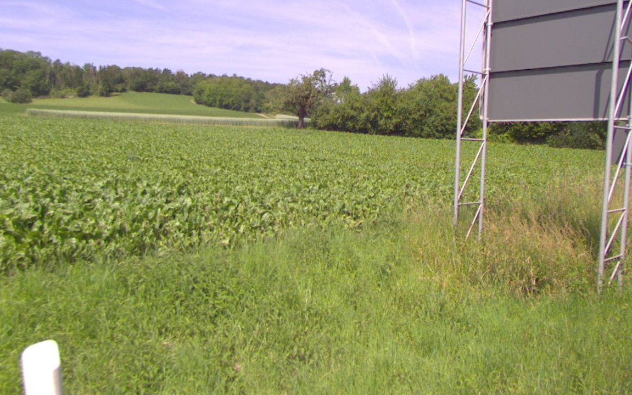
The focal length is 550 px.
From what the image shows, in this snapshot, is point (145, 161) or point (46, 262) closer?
point (46, 262)

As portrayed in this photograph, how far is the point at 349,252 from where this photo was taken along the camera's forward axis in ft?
23.3

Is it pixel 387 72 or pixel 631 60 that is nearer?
pixel 631 60

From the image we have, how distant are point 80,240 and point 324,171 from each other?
13169 millimetres

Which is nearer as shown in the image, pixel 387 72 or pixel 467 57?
pixel 467 57

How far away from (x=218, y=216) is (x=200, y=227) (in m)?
1.09

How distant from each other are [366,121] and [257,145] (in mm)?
30098

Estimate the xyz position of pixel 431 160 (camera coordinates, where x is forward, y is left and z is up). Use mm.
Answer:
(30228, -6333, 1962)

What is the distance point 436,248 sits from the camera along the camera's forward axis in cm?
708

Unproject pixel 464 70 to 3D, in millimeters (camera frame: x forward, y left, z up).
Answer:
(8116, -2200, 1819)

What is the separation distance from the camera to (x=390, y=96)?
199 feet

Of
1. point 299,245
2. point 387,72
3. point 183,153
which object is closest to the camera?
point 299,245

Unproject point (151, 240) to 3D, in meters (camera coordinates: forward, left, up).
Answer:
(7.18, 2.19, -0.55)

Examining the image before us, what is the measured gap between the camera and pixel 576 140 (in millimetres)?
53698

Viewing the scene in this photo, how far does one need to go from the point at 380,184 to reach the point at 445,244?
912 cm

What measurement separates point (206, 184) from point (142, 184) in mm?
1439

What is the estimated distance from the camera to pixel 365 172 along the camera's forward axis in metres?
19.8

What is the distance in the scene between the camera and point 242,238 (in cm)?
710

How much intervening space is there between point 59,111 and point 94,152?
5960cm

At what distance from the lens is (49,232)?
620cm

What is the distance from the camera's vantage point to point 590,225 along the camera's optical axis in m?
9.37

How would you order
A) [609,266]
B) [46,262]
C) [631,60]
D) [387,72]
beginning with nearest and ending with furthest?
1. [46,262]
2. [631,60]
3. [609,266]
4. [387,72]

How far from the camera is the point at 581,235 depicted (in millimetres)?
8694
